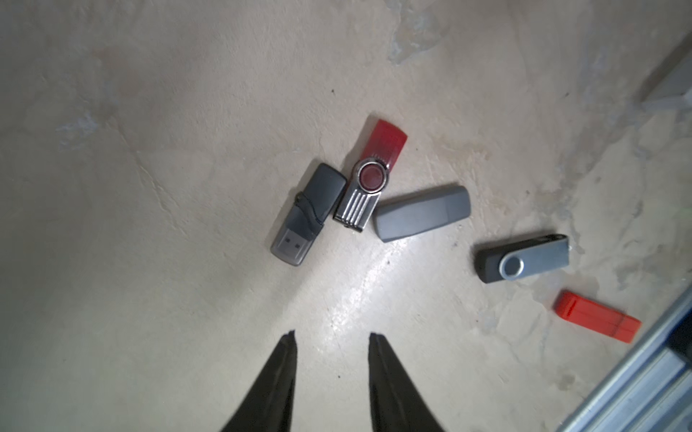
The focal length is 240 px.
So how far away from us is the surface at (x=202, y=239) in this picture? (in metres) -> 0.13
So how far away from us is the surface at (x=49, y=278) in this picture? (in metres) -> 0.12
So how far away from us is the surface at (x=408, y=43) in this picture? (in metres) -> 0.12
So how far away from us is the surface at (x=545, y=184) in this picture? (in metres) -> 0.14
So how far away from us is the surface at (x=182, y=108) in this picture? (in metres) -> 0.11
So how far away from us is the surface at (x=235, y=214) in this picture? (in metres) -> 0.13
